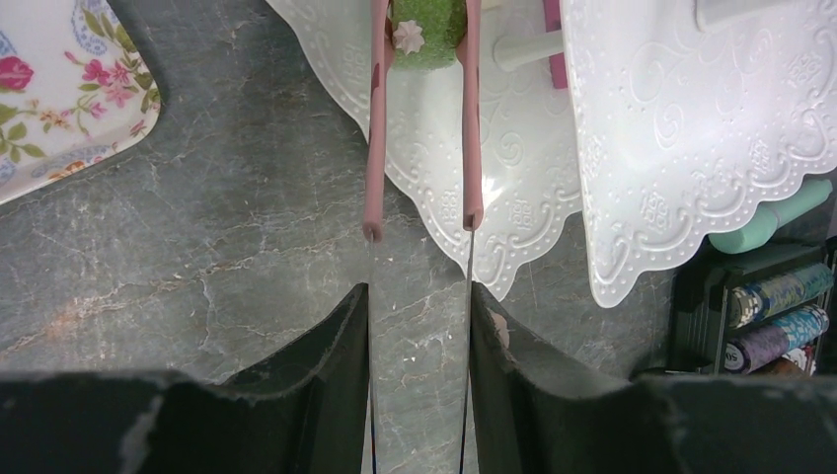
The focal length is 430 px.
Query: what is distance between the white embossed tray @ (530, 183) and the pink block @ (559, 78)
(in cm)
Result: 7.6 cm
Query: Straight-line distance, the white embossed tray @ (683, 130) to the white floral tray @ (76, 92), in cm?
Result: 26.3 cm
